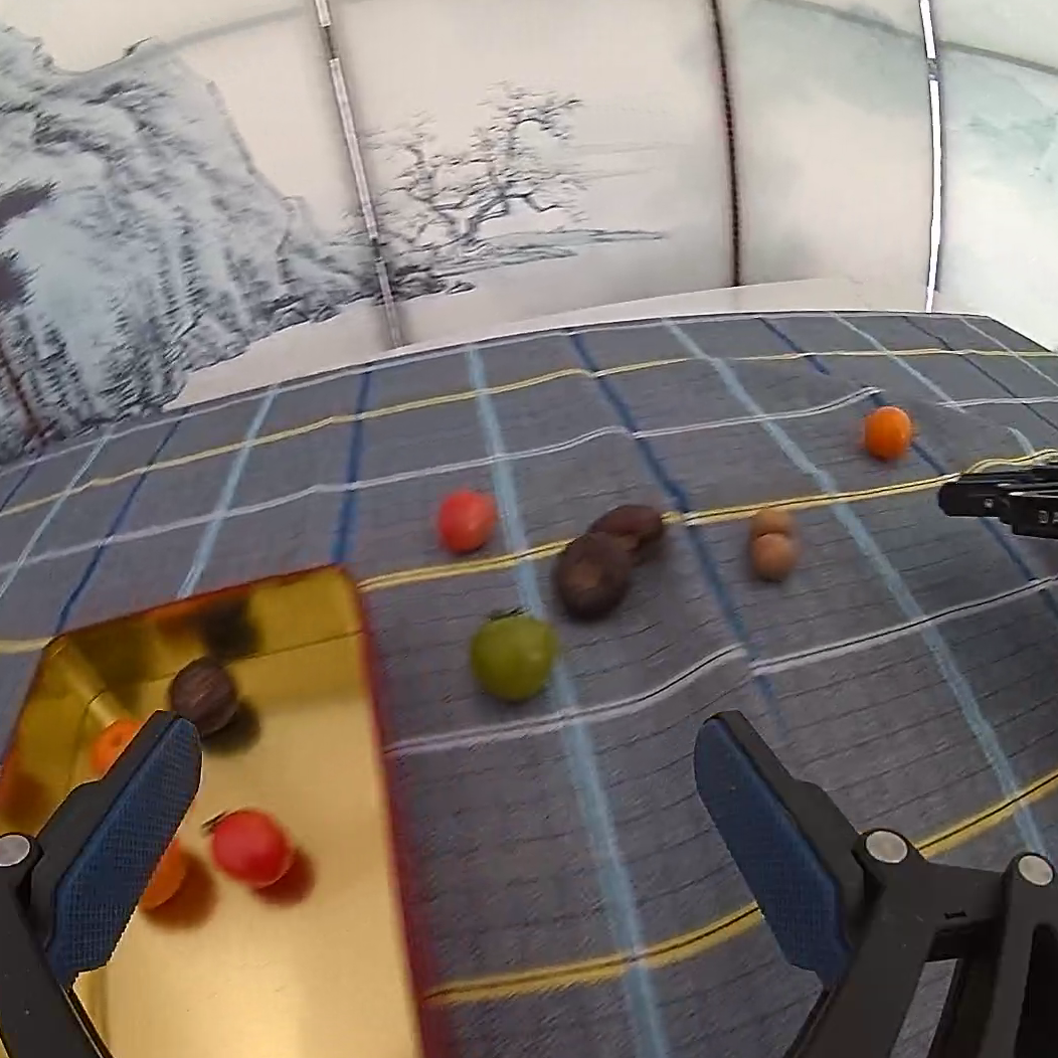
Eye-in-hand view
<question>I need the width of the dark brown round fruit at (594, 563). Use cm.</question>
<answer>Maybe 4.3 cm.</answer>
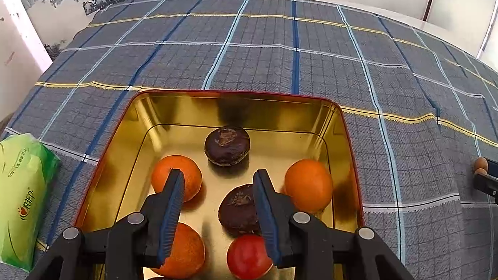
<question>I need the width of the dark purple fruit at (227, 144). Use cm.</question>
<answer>Maybe 3.7 cm.</answer>
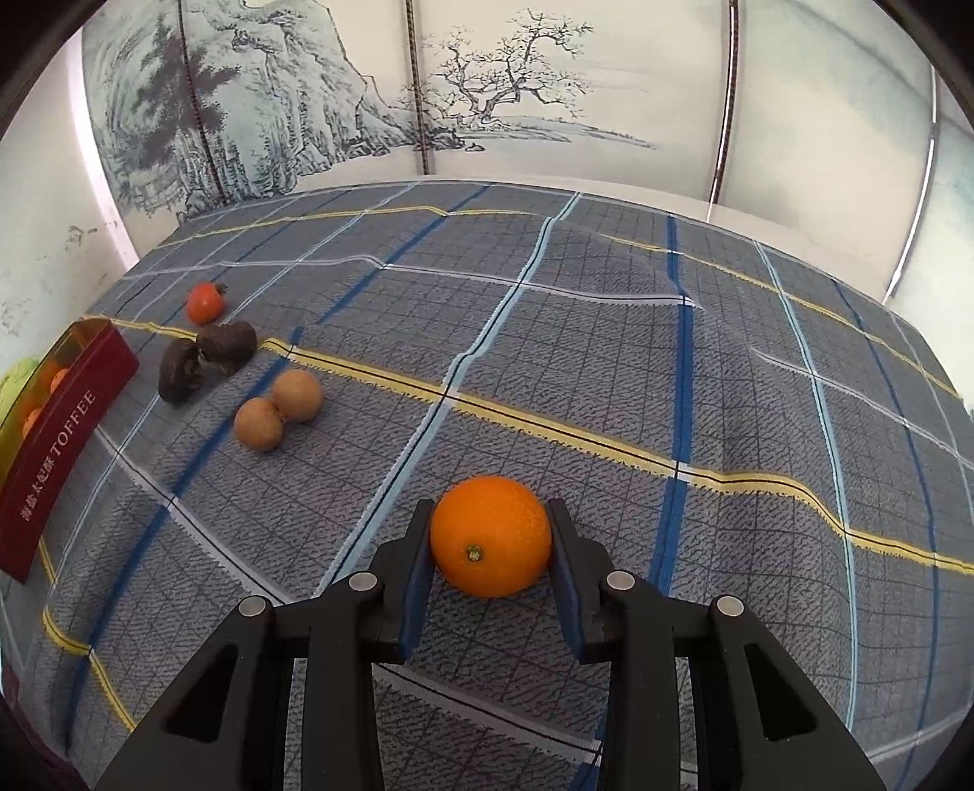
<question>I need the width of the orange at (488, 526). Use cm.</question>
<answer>Maybe 3.3 cm.</answer>
